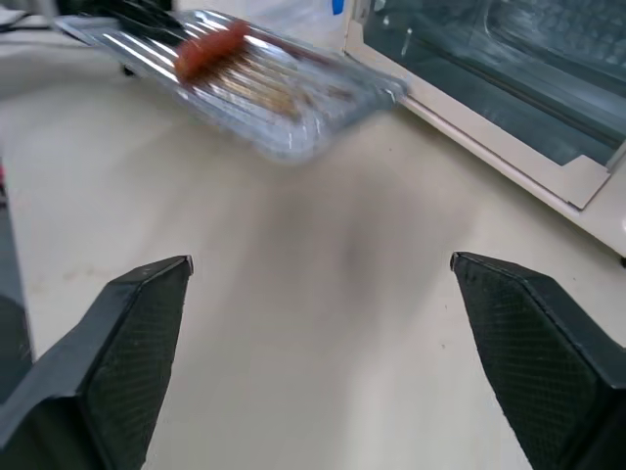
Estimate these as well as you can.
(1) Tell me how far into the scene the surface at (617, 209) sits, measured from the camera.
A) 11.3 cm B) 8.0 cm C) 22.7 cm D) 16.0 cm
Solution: C
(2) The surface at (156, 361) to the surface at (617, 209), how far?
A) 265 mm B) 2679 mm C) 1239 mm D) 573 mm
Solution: A
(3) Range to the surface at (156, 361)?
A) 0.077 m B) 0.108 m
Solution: A
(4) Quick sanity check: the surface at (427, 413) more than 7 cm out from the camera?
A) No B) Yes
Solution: B
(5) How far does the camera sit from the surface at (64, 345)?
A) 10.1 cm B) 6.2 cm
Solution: B
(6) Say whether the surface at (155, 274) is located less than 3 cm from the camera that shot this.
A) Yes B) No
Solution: B
